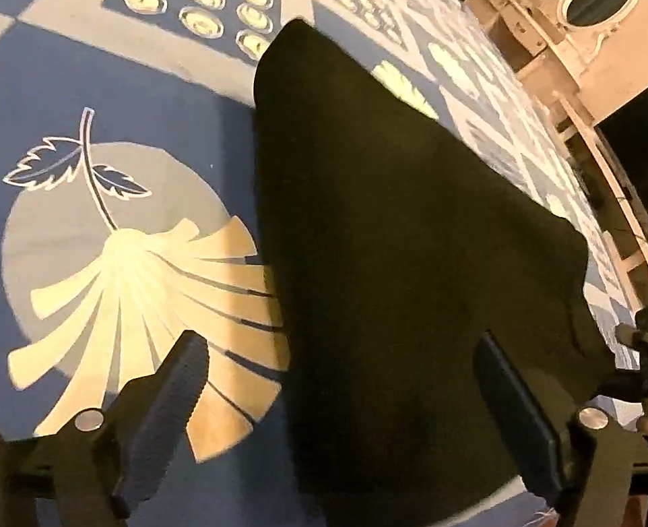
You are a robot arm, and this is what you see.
- between pixel (290, 495) and pixel (187, 10) which is further from camera
Options: pixel (290, 495) | pixel (187, 10)
- pixel (187, 10)
- Of the two, pixel (354, 407) and pixel (561, 112), which one is farther back?
Options: pixel (561, 112) | pixel (354, 407)
- pixel (561, 112)
- What's the range from the camera to pixel (148, 490)?
Options: 6.9 cm | 13.3 cm
- 6.9 cm
- How far is pixel (561, 112) located from pixel (148, 490)?
Options: 2413.1 cm | 543.7 cm | 258.0 cm | 1145.4 cm
- 258.0 cm
- What's the depth to pixel (476, 91)?
Options: 43.9 cm | 66.9 cm
- 66.9 cm
- i need the depth for pixel (597, 311)
Options: 93.9 cm | 33.7 cm | 56.2 cm
- 56.2 cm
- Say how far pixel (354, 407) is from pixel (597, 311).
Options: 59.5 cm | 102.5 cm
- 59.5 cm
- distance pixel (290, 495) and pixel (187, 10)
Options: 17.5 cm | 29.7 cm
- 29.7 cm
